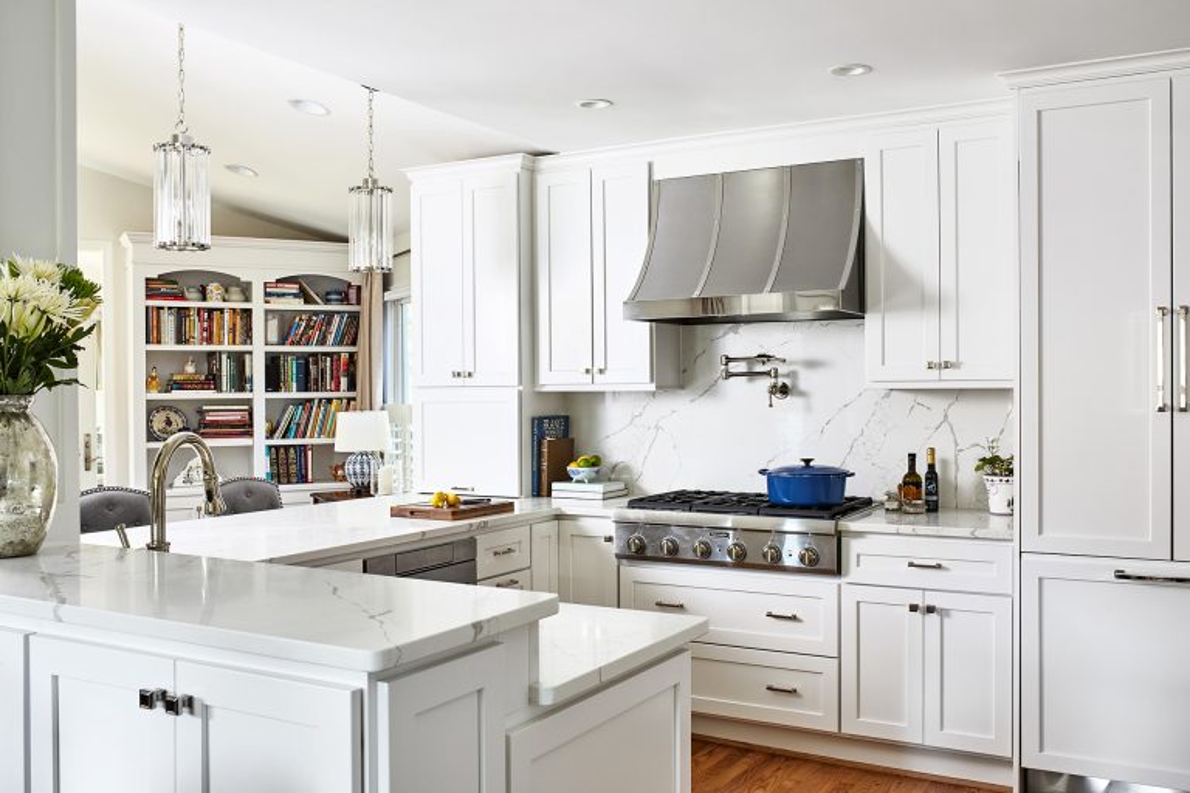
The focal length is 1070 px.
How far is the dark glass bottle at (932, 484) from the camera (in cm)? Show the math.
Edges: (930, 446), (932, 512)
Real size ≈ 26.3 cm
Apparent size = sqrt((932 - 930)^2 + (512 - 446)^2) = 66 px
Distance = focal length * real size / apparent size = 1070 * 26.3 / 66 = 426.4 cm
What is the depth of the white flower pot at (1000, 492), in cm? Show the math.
Edges: (998, 475), (998, 515)
Real size ≈ 15.2 cm
Apparent size = 515 - 475 = 40 px
Distance = focal length * real size / apparent size = 1070 * 15.2 / 40 = 406.6 cm
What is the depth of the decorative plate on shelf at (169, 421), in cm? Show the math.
Edges: (146, 423), (188, 423)
Real size ≈ 29.7 cm
Apparent size = 188 - 146 = 42 px
Distance = focal length * real size / apparent size = 1070 * 29.7 / 42 = 756.6 cm
